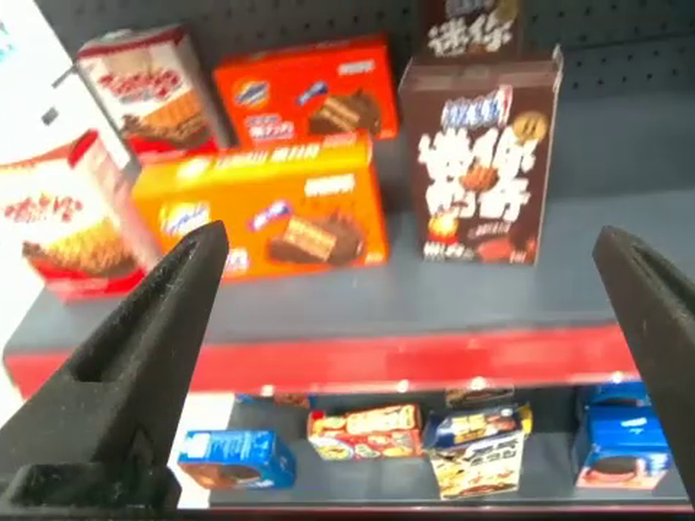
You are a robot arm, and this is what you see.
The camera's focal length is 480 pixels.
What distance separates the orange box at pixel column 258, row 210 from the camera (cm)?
35
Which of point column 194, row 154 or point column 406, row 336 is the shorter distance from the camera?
point column 406, row 336
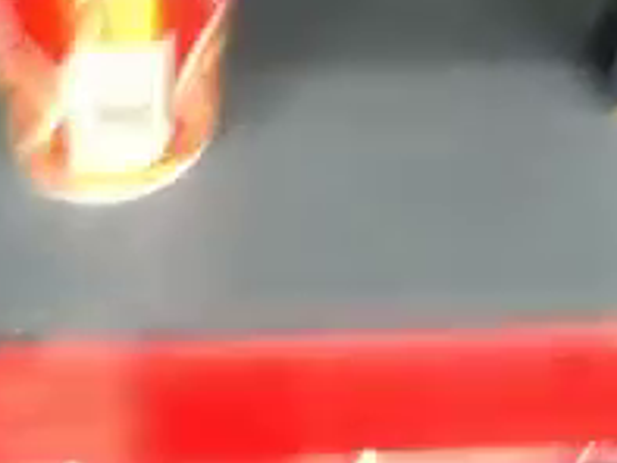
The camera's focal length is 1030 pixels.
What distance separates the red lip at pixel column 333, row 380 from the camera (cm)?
30
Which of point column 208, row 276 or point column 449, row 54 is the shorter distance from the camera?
point column 208, row 276
